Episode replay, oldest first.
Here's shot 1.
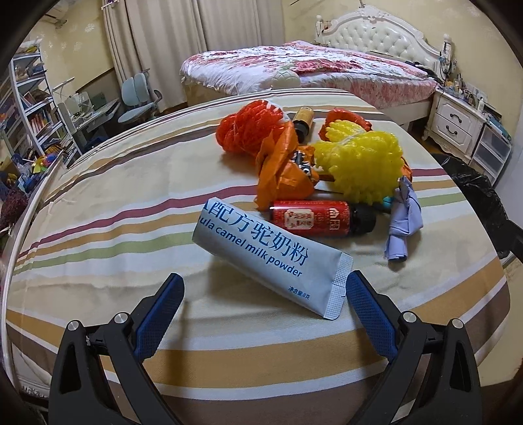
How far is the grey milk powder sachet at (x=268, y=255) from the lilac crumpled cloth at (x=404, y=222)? Straight line: 0.09m.
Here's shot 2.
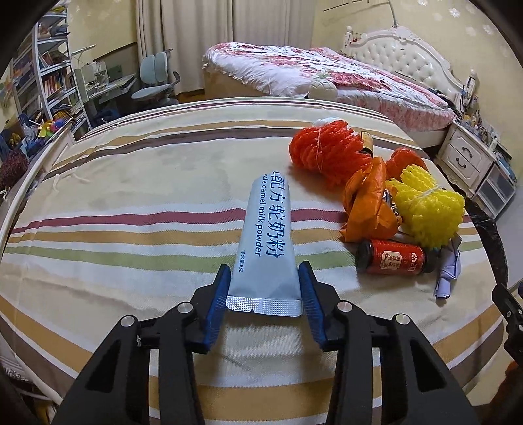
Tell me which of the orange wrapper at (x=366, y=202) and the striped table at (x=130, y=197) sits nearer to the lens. The orange wrapper, I think.
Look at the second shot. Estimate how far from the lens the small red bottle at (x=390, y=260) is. It's 0.11m away.
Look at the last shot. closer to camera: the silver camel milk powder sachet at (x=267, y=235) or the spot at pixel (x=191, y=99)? Looks like the silver camel milk powder sachet at (x=267, y=235).
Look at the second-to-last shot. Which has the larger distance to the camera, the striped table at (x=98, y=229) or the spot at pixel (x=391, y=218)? The striped table at (x=98, y=229) is farther.
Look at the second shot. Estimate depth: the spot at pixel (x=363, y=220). 0.12m, roughly.
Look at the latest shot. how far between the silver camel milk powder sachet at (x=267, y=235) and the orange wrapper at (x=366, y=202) About 0.07m.
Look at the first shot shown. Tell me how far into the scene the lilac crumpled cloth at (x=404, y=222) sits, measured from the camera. Looks like 0.11m.
